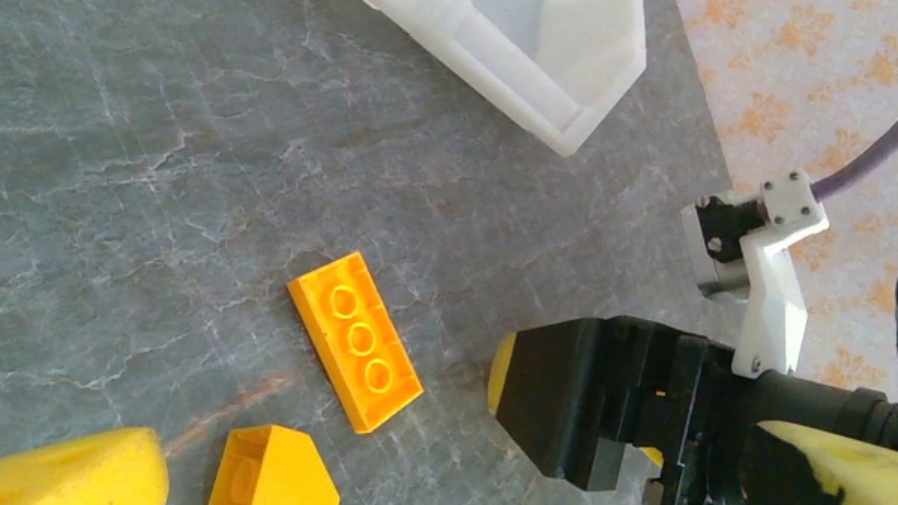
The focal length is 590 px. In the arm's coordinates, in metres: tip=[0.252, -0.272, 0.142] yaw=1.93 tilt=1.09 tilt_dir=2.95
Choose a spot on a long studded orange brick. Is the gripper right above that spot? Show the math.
Long studded orange brick: at (337, 296)
Where the gripper would land: (155, 475)
Offset right in the image: about 0.052 m
Offset up in the image: about 0.064 m
Image right, in the arm's axes = (cos(yaw), sin(yaw)) = (cos(1.93), sin(1.93)) = (-0.352, 0.936)
Image up, in the arm's axes = (-sin(yaw), cos(yaw)) = (-0.936, -0.352)
Move = offset right * image right + offset up * image up = 0.052 * (-0.352, 0.936) + 0.064 * (-0.936, -0.352) = (-0.078, 0.026) m
Target = tip + move = (0.252, -0.272) + (-0.078, 0.026) = (0.174, -0.246) m
Length of the move = sqrt((-0.078)^2 + 0.026^2) = 0.082 m
Lined up (within 0.02 m)? 0.082 >= 0.02, so no
